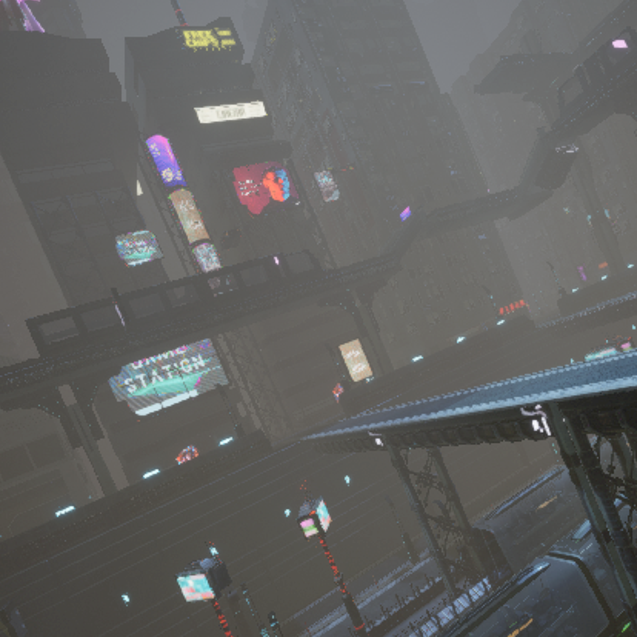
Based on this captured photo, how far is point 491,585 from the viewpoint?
2541cm

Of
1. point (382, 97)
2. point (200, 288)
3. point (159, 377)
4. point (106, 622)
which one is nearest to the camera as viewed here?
point (106, 622)

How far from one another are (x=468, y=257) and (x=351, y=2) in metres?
36.5

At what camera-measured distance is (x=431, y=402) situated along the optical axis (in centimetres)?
2667

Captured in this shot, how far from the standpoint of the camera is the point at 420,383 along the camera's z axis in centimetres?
4522

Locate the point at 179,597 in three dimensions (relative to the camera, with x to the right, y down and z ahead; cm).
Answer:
(-970, 1974, 3379)

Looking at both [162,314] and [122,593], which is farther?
[162,314]

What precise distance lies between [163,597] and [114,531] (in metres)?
5.85

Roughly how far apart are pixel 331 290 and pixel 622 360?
32.0 meters

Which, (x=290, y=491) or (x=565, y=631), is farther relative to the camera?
(x=290, y=491)

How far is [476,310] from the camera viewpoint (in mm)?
61542

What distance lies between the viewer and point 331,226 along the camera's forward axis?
235 feet

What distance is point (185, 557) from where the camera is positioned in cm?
3483

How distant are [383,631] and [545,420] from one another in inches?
738

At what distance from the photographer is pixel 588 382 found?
47.6 feet

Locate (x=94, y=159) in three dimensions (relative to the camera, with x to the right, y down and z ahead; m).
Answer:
(-21.03, -14.80, 53.31)

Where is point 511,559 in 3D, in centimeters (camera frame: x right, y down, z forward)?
(1100, 1368, 2531)

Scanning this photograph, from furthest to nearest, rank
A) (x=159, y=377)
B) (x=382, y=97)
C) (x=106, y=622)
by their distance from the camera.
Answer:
(x=382, y=97), (x=159, y=377), (x=106, y=622)

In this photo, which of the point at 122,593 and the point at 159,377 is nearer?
the point at 122,593

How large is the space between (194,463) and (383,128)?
47.5m

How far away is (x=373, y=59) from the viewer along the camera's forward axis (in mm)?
68224

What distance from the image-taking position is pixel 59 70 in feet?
179

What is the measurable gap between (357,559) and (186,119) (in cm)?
4676
